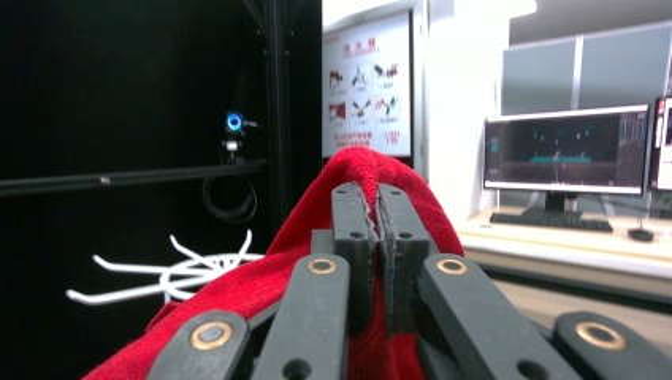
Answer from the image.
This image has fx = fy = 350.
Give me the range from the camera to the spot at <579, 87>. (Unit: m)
Its depth is about 1.740 metres.
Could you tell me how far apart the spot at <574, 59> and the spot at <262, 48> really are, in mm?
About 1541 millimetres apart.
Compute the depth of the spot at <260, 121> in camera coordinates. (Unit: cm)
That's 157.7 centimetres.
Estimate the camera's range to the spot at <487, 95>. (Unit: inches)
Around 66.0 inches.
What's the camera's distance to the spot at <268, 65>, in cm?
It's roughly 152.4 centimetres from the lens.
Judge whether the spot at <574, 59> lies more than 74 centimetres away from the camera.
Yes.
